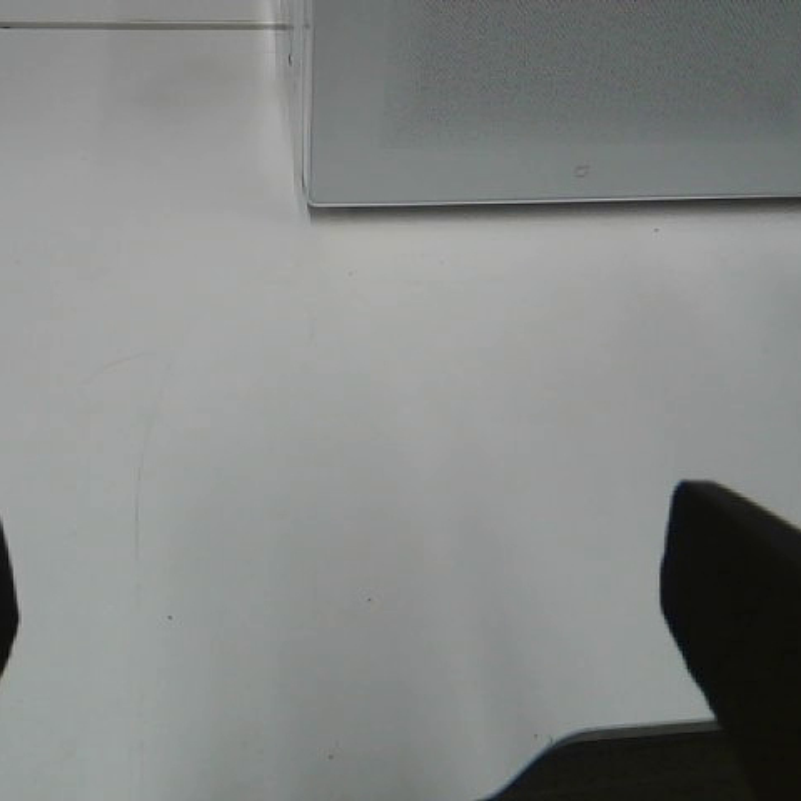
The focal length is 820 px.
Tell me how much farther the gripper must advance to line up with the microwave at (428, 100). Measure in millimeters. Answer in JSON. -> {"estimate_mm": 405}
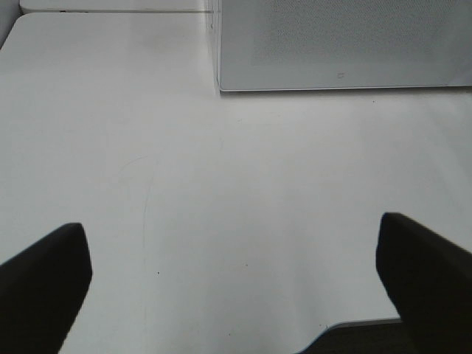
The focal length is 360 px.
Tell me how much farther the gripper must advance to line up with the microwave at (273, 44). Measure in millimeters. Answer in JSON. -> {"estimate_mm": 407}
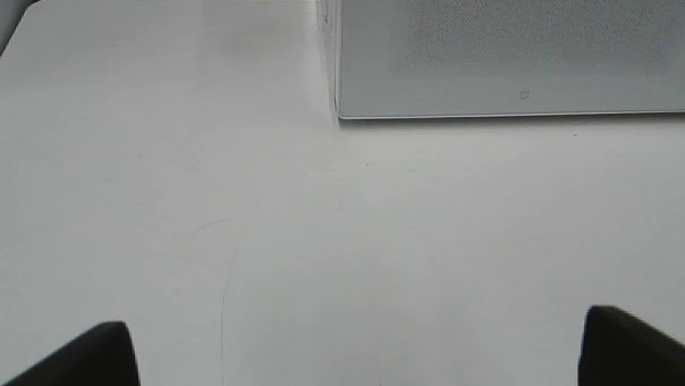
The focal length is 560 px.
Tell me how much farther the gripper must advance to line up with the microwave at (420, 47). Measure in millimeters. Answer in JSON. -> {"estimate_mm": 406}
